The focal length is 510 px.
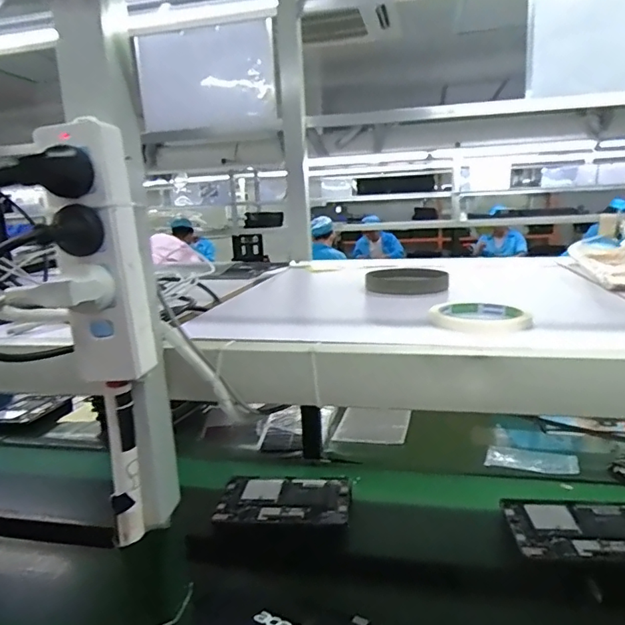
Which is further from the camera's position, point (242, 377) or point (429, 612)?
point (429, 612)

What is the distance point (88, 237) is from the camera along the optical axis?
14.70 inches

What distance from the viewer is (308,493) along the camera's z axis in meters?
1.019

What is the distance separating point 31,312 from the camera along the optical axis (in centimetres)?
44.8

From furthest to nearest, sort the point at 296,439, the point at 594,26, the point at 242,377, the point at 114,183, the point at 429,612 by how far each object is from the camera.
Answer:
1. the point at 296,439
2. the point at 594,26
3. the point at 429,612
4. the point at 242,377
5. the point at 114,183

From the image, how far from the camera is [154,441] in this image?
0.447 m

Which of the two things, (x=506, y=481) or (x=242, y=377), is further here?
(x=506, y=481)

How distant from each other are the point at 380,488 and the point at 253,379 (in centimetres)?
71.9

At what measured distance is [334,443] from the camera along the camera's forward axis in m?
1.315

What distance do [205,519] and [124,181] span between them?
76.9 centimetres

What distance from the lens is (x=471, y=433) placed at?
4.301ft

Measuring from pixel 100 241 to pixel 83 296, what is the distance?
4.5cm

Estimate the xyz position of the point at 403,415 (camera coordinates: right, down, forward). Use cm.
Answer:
(24.8, 27.9, 137.4)

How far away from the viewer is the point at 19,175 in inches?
14.22

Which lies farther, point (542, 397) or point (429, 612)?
point (429, 612)

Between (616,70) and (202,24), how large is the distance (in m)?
0.874

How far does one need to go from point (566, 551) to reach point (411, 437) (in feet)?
1.647

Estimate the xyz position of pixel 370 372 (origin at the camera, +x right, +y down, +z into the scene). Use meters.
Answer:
(0.048, 0.050, 0.426)

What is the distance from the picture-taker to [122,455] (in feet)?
1.401

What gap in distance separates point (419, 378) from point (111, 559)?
80.2 centimetres

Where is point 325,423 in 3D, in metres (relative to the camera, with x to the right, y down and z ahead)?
(0.036, 0.306, 1.391)

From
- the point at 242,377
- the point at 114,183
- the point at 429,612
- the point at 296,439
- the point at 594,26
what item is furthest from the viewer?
the point at 296,439

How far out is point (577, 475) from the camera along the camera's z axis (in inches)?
41.95
